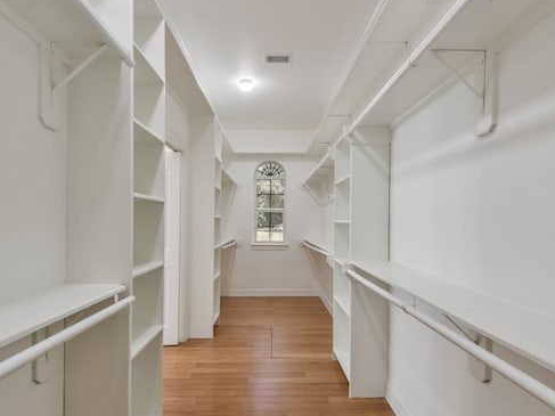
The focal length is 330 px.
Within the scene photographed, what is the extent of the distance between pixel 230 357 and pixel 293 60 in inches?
111

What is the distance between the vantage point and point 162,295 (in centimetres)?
183

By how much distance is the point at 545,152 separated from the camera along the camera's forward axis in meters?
1.05

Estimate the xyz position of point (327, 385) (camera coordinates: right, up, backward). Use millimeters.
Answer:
(378, -1347, -2482)

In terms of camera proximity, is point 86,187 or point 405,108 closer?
point 86,187

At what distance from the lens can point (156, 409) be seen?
1.77 m

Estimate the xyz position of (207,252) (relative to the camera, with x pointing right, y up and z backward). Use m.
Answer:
(-0.73, -0.47, -3.45)

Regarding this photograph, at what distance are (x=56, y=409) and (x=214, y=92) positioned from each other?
3.52m

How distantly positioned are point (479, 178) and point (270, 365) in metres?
2.25

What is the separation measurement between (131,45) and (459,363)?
1.99 meters

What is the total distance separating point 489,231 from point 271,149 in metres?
4.25

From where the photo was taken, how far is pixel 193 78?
2510 millimetres

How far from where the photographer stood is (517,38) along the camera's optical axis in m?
1.17

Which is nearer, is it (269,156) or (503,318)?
(503,318)

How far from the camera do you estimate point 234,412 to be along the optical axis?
212cm

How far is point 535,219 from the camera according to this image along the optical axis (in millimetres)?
1076

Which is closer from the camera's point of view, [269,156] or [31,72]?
[31,72]

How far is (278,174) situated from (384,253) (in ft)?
11.7

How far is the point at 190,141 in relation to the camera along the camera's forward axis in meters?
3.45

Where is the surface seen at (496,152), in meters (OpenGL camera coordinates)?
(0.82, 0.21, -1.27)

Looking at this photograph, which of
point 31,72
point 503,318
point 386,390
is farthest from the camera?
point 386,390

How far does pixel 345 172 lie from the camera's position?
115 inches

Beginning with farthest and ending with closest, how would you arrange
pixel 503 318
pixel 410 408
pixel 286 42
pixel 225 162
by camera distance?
pixel 225 162
pixel 286 42
pixel 410 408
pixel 503 318
